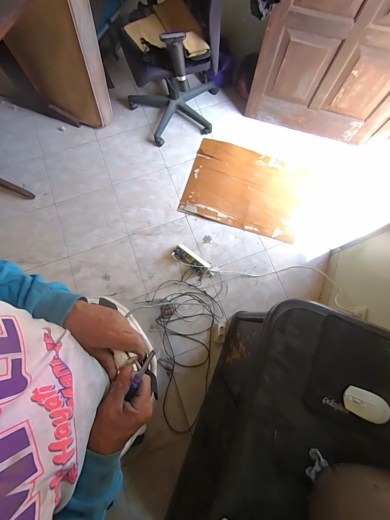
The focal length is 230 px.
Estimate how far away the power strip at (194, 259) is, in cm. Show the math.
Edge pixels: (174, 248), (212, 275)
Actual span ≈ 29.2 cm
Apparent span = √((212 - 174)² + (275 - 248)²) = 47 px
Distance from the camera = focal length · actual span / apparent span = 230 · 29.2 / 47 = 142.9 cm
